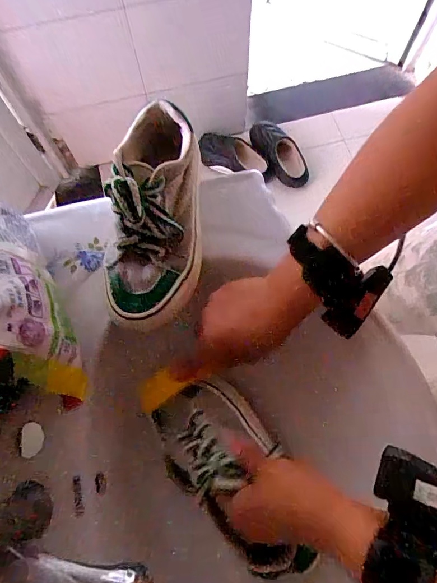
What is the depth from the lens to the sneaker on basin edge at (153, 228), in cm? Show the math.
Opposite edges: (153, 101), (153, 327)
True size across the line of sight ≈ 22.3 cm
Size in the image = 327 − 101 = 226 px
Focal length ≈ 370 px
Distance from the camera = focal length × true size / size in the image = 370 × 22.3 / 226 = 36.5 cm
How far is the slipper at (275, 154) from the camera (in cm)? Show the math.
Opposite edges: (257, 122), (303, 186)
True size across the line of sight ≈ 27.2 cm
Size in the image = √((303 − 257)² + (186 − 122)²) = 79 px
Distance from the camera = focal length × true size / size in the image = 370 × 27.2 / 79 = 127.4 cm
